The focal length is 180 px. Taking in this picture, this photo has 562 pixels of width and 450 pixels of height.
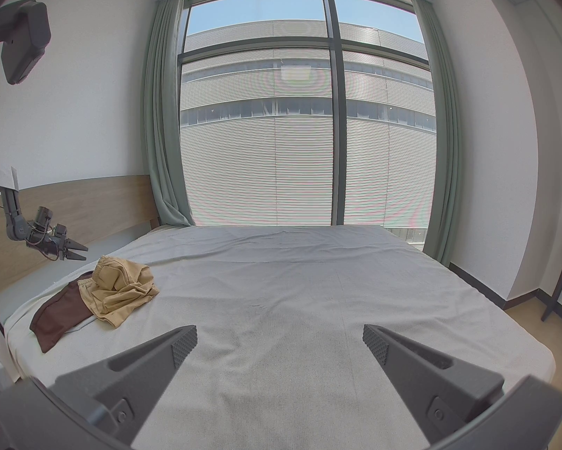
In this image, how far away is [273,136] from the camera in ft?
4.700

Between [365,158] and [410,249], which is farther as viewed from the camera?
[365,158]

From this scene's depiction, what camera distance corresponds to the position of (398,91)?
122.5cm

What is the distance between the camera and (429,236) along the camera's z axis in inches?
54.69

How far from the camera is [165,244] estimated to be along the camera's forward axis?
3.396ft

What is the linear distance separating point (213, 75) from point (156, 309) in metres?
1.839

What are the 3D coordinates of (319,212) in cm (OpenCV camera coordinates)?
(34.3, -11.6, 159.3)

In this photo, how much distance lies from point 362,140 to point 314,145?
1.308 ft

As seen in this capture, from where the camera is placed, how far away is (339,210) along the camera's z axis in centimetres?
146.4

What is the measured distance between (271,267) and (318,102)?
4.683ft

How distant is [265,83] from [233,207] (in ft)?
3.685

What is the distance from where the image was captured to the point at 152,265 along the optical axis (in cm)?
74.0

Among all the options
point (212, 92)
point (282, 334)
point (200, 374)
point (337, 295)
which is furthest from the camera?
point (212, 92)

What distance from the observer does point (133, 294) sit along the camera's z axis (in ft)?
1.505

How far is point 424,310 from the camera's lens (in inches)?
16.63

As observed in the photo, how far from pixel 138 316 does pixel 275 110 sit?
5.310 feet

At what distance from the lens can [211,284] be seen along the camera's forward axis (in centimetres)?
62.1

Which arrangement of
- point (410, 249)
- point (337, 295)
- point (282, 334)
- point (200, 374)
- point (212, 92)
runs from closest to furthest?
point (200, 374)
point (282, 334)
point (337, 295)
point (410, 249)
point (212, 92)

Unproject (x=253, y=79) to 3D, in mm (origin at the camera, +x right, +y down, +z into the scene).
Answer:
(-235, -1264, 1319)

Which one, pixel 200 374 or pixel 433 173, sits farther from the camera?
pixel 433 173

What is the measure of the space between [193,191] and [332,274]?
1365 mm

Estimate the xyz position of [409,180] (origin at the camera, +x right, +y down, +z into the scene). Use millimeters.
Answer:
(1135, -404, 1383)
